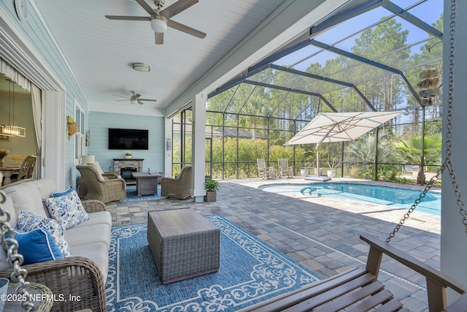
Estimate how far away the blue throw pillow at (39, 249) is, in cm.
144.4
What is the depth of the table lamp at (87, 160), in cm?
597.7
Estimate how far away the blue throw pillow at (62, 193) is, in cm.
269.7
